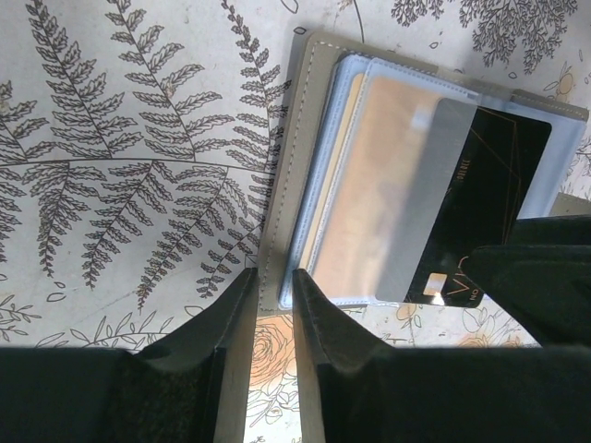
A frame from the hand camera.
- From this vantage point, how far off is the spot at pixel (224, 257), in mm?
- ~142 millimeters
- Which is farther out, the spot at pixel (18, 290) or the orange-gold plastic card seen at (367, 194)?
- the orange-gold plastic card seen at (367, 194)
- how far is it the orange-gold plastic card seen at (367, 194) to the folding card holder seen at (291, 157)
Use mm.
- ~33 millimeters
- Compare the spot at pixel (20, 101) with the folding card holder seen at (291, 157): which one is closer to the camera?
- the spot at pixel (20, 101)
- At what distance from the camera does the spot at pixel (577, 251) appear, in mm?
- ~130 millimeters
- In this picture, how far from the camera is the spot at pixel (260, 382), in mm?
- ~172 millimeters
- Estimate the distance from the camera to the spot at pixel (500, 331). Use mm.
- ~252 millimeters
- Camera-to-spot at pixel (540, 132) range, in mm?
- ~165 millimeters
